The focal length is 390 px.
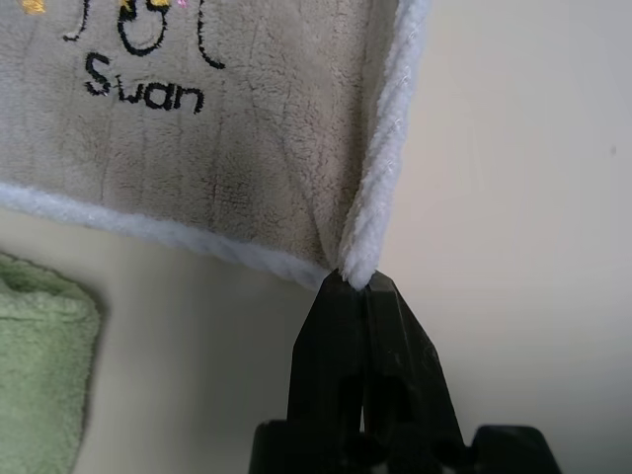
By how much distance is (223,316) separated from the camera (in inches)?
5.70

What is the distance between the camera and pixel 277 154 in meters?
0.125

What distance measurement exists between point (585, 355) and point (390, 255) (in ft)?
0.275

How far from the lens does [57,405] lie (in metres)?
0.131

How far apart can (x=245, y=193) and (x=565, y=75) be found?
0.386 feet

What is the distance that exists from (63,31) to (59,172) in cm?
4.4

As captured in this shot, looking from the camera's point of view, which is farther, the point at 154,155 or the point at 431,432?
the point at 154,155

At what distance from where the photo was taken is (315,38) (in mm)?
121

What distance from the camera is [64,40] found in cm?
12.0

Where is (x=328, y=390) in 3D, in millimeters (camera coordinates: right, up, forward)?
(2, -27, 71)

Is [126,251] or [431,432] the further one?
[126,251]

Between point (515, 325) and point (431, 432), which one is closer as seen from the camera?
point (431, 432)

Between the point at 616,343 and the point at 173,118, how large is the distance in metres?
0.178

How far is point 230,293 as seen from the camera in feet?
0.471

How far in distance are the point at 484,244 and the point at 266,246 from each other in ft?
0.258

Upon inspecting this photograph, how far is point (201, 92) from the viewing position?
0.401ft

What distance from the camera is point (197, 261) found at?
13.8cm

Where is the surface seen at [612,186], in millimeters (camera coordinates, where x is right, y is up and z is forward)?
(106, 20, 139)

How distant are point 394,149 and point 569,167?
7.5cm

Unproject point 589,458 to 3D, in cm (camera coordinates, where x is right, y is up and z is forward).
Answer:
(10.6, -8.5, 15.1)

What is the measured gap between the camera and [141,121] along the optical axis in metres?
0.123
